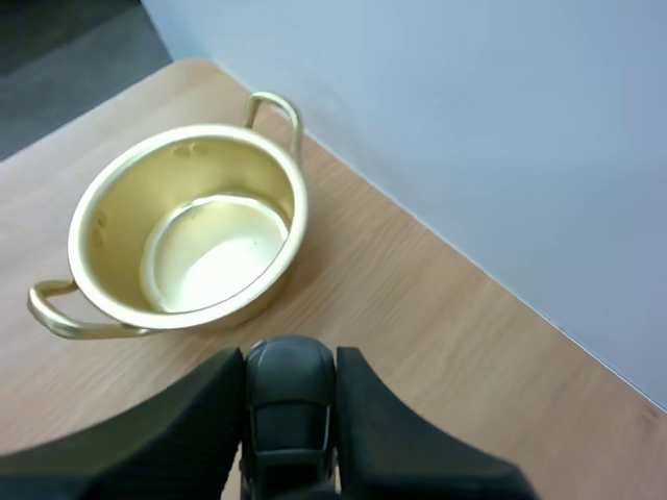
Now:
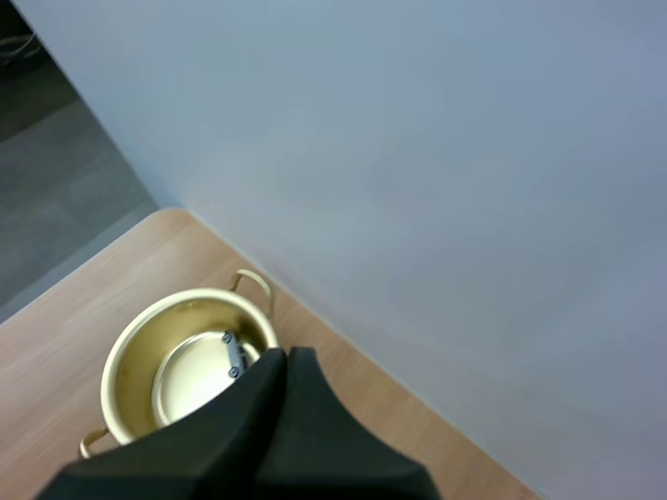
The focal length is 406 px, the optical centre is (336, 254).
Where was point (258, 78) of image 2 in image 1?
out of view
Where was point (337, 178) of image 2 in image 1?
out of view
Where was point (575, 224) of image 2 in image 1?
out of view
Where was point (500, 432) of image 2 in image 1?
[646, 310]
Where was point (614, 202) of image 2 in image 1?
out of view
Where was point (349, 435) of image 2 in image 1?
on the gripper
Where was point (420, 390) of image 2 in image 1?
[505, 267]
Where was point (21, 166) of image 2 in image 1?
[51, 82]
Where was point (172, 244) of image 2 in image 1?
[189, 97]
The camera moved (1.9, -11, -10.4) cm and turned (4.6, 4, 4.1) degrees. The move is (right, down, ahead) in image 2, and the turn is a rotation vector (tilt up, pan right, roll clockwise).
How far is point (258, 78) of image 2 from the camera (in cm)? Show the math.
In image 1: out of view, so can't triangulate
Depth ≈ 20.3 cm
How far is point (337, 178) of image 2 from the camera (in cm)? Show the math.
In image 1: out of view, so can't triangulate
Depth ≈ 22.3 cm
